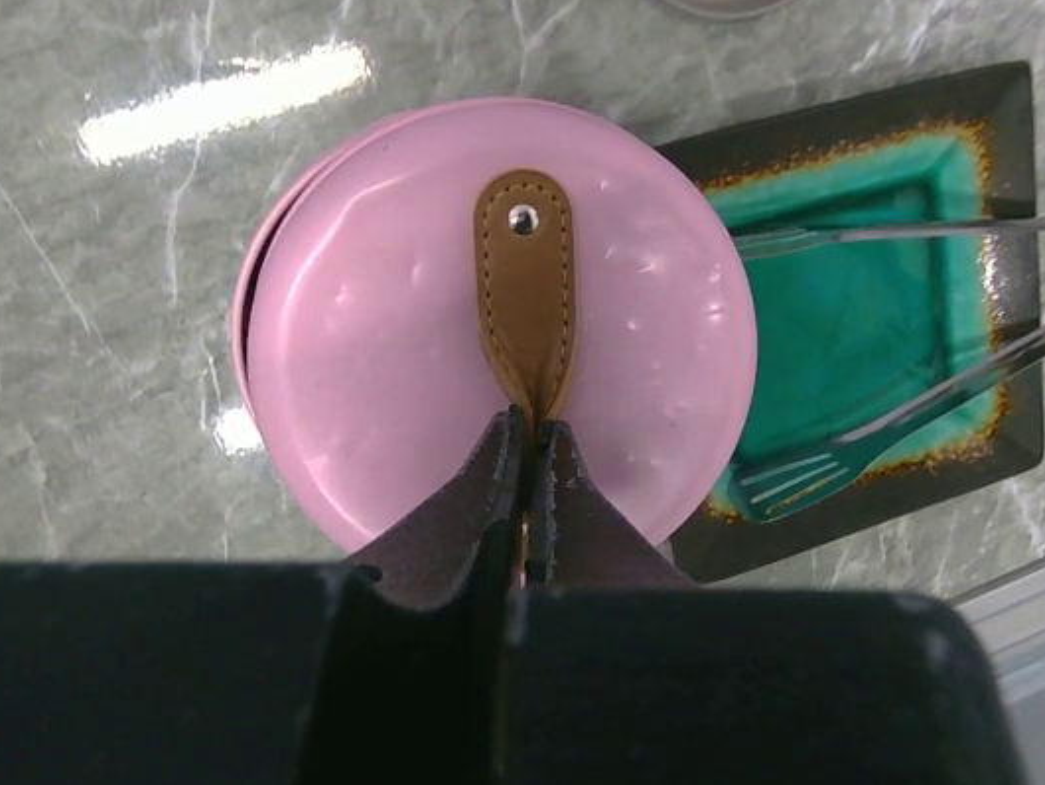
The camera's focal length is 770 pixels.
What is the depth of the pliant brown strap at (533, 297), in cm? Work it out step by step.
True size: about 1.8 cm
Opposite edges: (477, 299), (573, 296)
Size in the image = sqrt((573 - 477)^2 + (299 - 296)^2) = 96 px
Depth = focal length * true size / size in the image = 770 * 1.8 / 96 = 14.4 cm
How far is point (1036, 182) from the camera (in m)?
0.384
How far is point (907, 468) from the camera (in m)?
0.391
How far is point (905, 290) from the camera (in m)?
0.371
